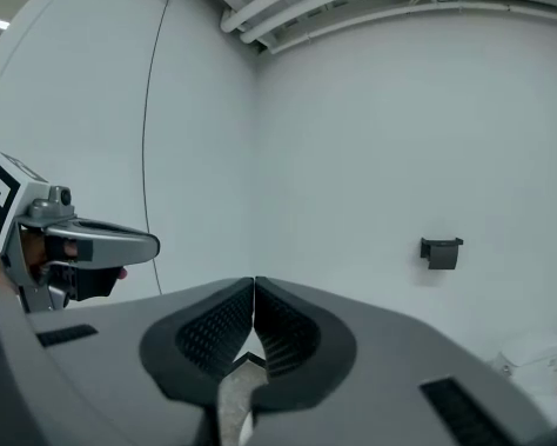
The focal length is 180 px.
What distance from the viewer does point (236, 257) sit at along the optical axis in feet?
3.834

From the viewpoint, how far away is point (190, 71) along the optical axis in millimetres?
695

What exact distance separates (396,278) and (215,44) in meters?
1.797

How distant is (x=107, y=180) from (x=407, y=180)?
1326 millimetres

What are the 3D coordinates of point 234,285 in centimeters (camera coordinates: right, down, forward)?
(-2.5, 3.8, 10.3)

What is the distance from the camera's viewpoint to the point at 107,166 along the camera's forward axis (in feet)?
1.546

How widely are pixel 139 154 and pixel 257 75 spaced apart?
1.247m

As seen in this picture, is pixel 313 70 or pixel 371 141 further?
pixel 313 70

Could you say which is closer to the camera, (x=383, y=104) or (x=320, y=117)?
(x=383, y=104)

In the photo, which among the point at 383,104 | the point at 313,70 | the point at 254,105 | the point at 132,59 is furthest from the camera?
the point at 254,105

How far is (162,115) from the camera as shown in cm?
62.7

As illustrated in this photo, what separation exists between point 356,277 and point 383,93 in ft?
3.365

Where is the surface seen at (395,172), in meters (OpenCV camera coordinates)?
(0.600, -0.235, 0.804)

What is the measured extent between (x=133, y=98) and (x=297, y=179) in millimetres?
981

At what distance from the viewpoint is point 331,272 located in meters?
1.005

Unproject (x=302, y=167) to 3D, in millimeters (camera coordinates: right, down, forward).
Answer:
(154, -339, 1065)

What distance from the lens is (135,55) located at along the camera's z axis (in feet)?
1.405

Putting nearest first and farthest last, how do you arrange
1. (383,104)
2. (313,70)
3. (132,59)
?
(132,59), (383,104), (313,70)

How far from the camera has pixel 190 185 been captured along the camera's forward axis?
32.39 inches

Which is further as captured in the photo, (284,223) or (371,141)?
(284,223)

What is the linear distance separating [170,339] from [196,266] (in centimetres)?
96.2

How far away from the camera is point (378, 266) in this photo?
87.4 cm

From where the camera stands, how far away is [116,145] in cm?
48.6
